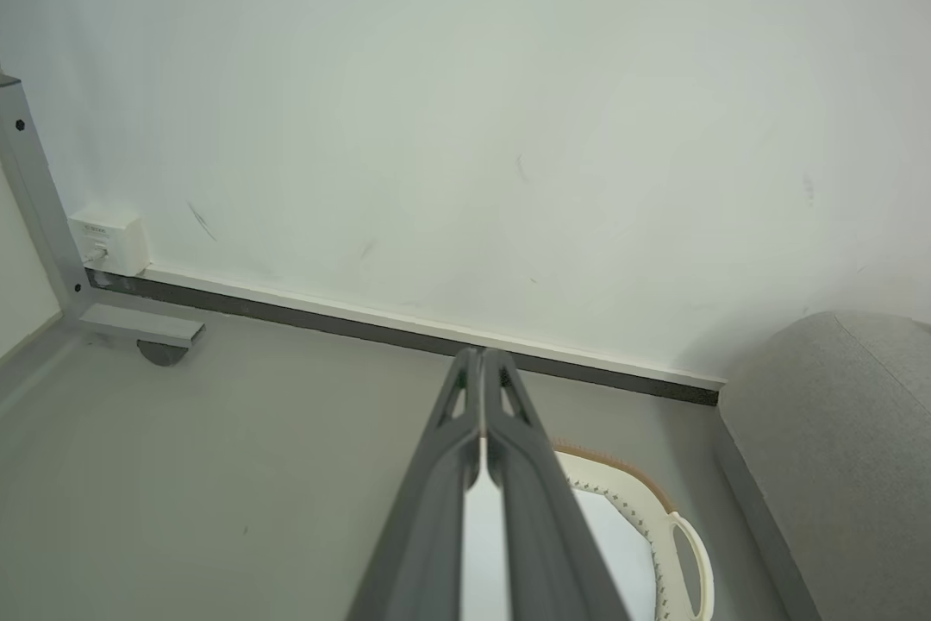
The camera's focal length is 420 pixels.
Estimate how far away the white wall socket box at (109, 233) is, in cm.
68.3
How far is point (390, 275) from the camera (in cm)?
71.3
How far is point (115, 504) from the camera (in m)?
0.484
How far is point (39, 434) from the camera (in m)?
0.521
